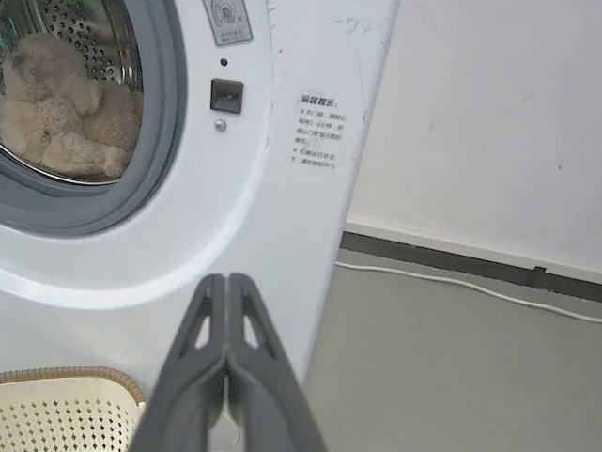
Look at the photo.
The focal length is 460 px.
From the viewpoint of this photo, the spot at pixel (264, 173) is 0.33m away.
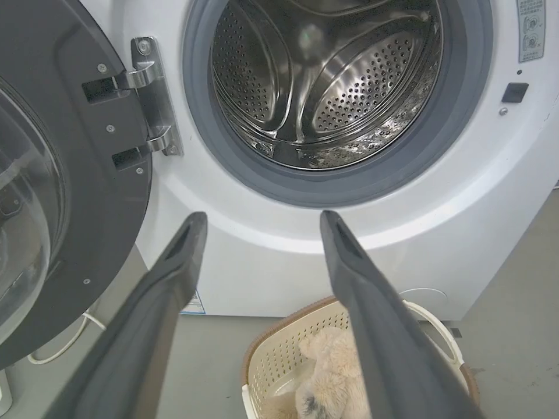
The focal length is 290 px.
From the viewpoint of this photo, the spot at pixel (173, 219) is 0.43m away.
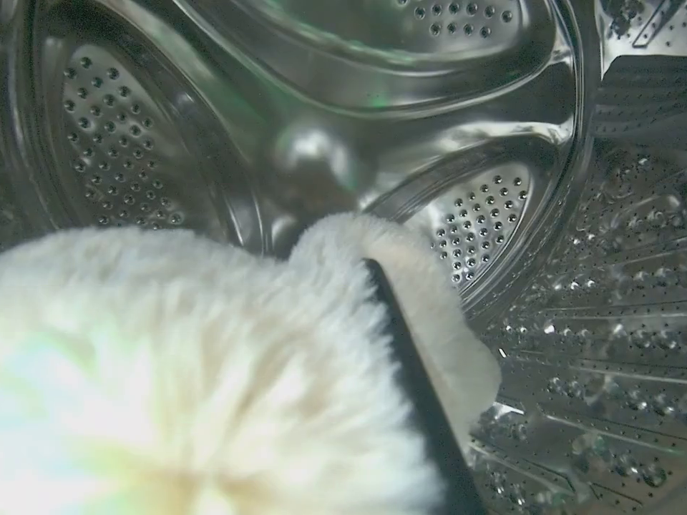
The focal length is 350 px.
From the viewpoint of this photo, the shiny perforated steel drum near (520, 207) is 0.37m away.
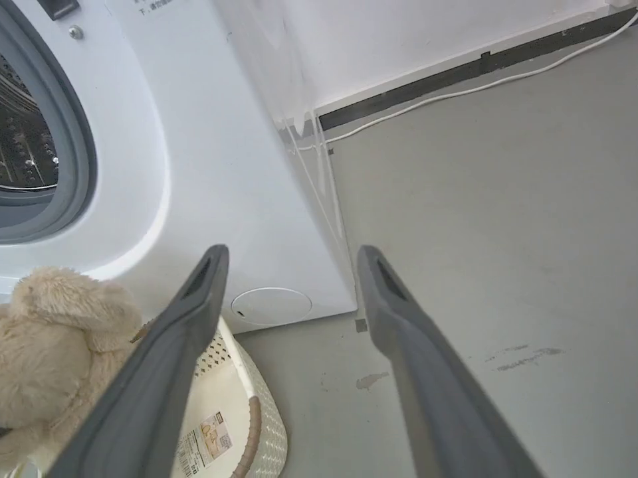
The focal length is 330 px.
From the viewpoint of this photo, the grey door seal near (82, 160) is 0.27m away.
